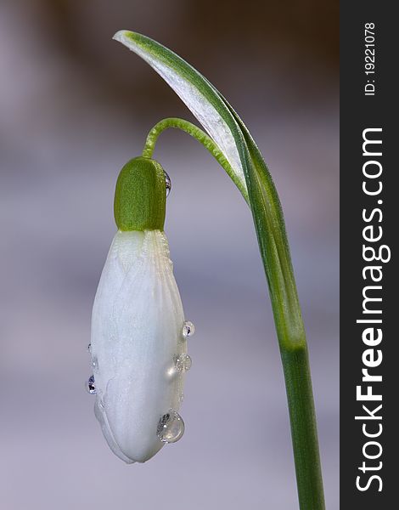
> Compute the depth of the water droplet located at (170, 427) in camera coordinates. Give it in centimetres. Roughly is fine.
12 cm
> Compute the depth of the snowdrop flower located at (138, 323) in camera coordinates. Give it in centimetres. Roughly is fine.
11 cm
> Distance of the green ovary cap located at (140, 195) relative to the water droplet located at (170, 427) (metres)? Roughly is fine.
0.02 m
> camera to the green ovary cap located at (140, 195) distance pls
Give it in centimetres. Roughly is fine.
11 cm
